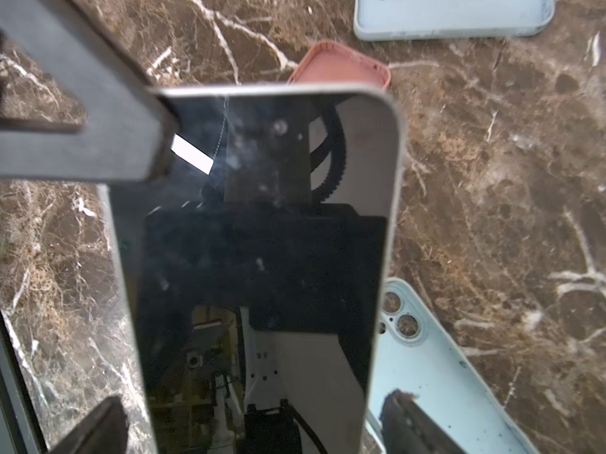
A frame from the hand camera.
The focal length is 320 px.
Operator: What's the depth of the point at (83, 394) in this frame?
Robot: 22.5 centimeters, roughly.
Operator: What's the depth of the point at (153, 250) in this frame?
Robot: 7.5 centimeters, roughly.
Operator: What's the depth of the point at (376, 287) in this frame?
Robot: 8.7 centimeters, roughly.
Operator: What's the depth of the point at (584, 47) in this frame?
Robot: 27.9 centimeters, roughly.
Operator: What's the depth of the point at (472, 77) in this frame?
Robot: 27.8 centimeters, roughly.
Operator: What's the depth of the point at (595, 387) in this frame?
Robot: 22.0 centimeters, roughly.
